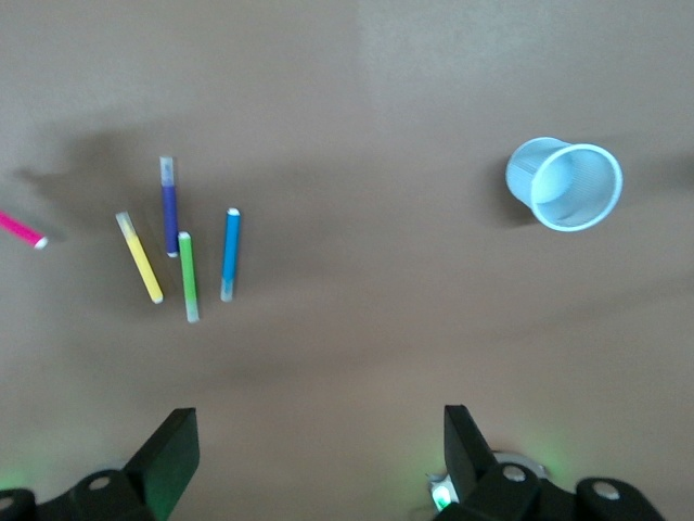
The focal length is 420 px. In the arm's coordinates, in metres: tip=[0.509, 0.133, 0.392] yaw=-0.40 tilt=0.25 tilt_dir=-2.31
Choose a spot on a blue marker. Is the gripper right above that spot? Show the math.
Blue marker: at (232, 214)
Going straight down, the gripper lands at: (363, 201)
Offset right in the picture ~ -0.170 m
Offset up in the picture ~ -0.014 m
Picture right, in the arm's axes = (cos(yaw), sin(yaw)) = (cos(-0.40), sin(-0.40)) = (0.921, -0.389)
Picture up, in the arm's axes = (-sin(yaw), cos(yaw)) = (0.389, 0.921)
Move = offset right * picture right + offset up * picture up = -0.170 * (0.921, -0.389) + (-0.014) * (0.389, 0.921) = (-0.162, 0.053) m
Goal = tip + move = (0.509, 0.133) + (-0.162, 0.053) = (0.347, 0.186) m
Length of the move = sqrt((-0.162)**2 + 0.053**2) = 0.170 m
Lined up (within 0.02 m)? 0.170 >= 0.02, so no
